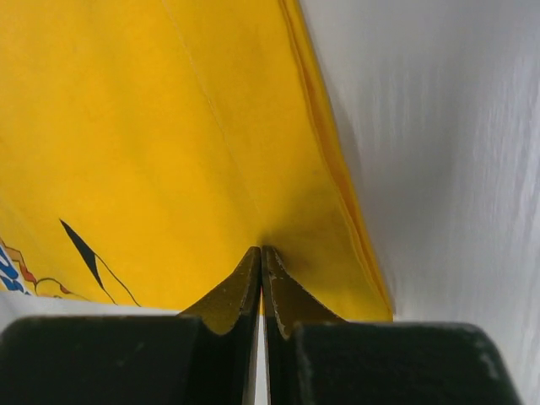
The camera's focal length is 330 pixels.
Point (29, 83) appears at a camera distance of 16.7 cm.
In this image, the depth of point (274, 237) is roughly 13.7 cm.
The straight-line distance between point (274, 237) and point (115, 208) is 10.2 cm.
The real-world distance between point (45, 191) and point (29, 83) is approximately 7.8 cm.
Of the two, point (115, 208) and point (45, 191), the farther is point (45, 191).
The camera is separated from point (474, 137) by 8.6 cm.
